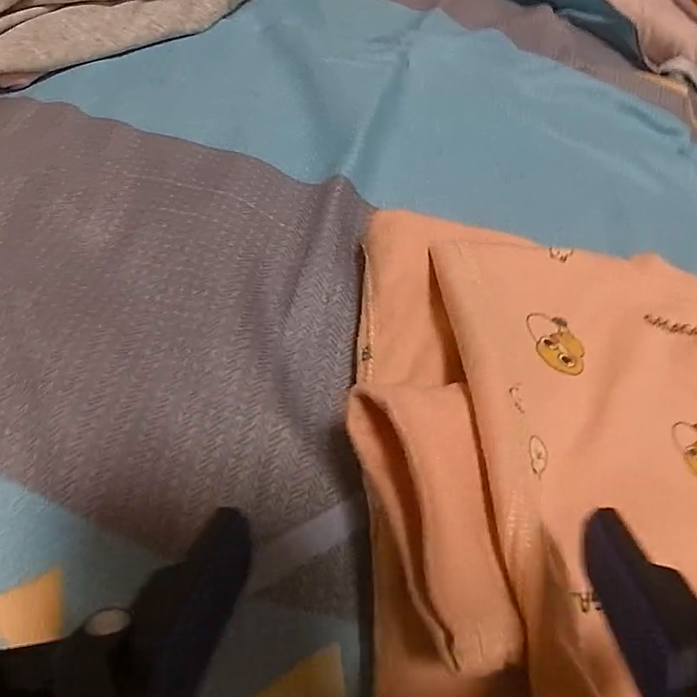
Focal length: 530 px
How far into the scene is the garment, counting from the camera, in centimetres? 16.6 cm
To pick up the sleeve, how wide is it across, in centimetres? 2.6 cm
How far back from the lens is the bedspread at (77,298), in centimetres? 15.3 cm
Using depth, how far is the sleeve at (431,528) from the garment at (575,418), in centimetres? 6.7 cm
